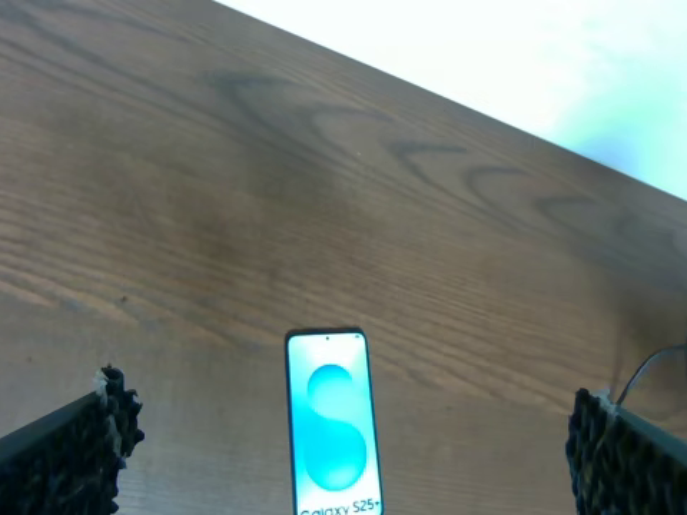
The 3D distance between point (231, 27) and point (196, 328) comes to 12.7 inches.
The 3D distance between point (135, 138) and point (312, 492) comes to 13.5 inches.
The 3D distance between point (266, 243) and point (364, 494) comes to 9.2 inches.
By my estimate, point (135, 138) is 16.6 inches from the camera.
